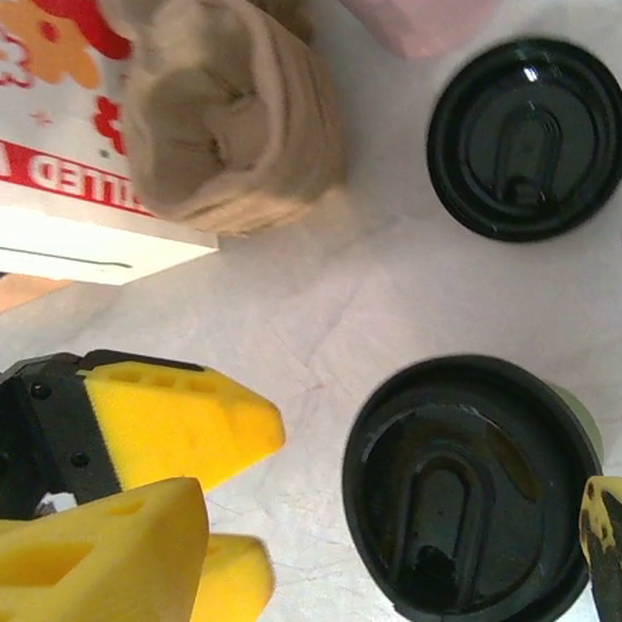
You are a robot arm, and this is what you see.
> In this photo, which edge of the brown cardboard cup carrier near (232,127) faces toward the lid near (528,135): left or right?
right
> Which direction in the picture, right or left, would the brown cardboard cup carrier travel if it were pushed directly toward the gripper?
right
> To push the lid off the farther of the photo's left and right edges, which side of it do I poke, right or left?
right
